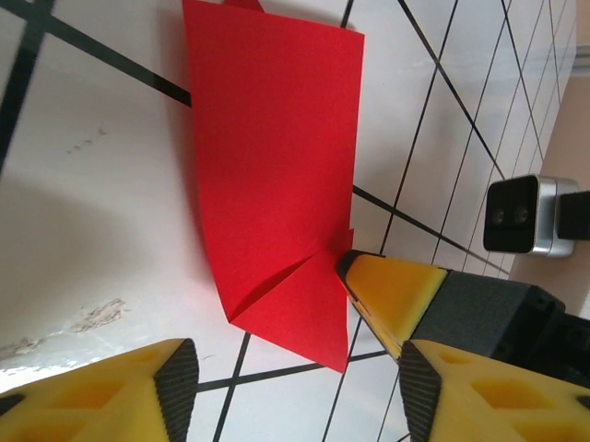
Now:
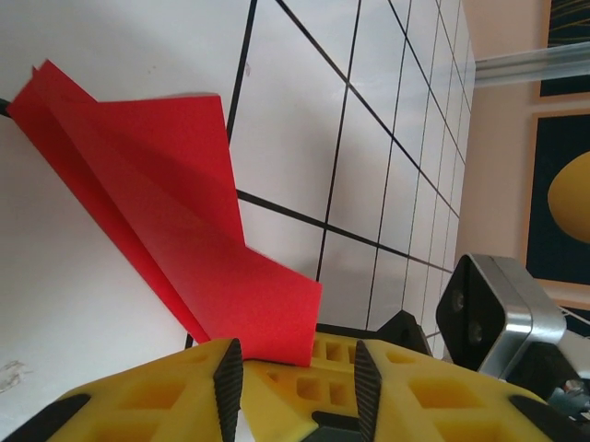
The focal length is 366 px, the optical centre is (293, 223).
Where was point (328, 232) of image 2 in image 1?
[395, 217]
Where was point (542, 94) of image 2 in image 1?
out of view
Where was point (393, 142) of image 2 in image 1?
[472, 130]
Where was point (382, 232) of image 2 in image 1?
[446, 223]
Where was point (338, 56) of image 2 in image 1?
[432, 30]
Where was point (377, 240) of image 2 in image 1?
[440, 231]
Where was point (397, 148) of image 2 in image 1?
[476, 137]
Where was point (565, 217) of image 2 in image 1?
out of view
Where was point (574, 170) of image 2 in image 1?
out of view
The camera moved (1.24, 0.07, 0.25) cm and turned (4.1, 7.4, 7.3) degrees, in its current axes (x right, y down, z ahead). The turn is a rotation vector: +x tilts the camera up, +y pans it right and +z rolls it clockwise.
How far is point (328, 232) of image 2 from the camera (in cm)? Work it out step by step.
In image 1: (395, 217)
Lens distortion: small
Corrected for the turn = (395, 217) rotated by (-4.1, -7.4, -7.3) degrees = (346, 233)
Parallax in x = 346 − 328 = 18 px
Pixels from centre = 346 − 293 = 53 px
Depth = (focal length × move right − pixels from centre × move ahead) ÷ parallax = (366 × 1.24 − 53 × 0.25) ÷ 18 = (453.84 − 13.25) ÷ 18 = 440.59 ÷ 18 = 24.5 cm
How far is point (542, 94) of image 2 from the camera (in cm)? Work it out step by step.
In image 1: out of view, so can't triangulate
Depth by eye ≈ 70.2 cm
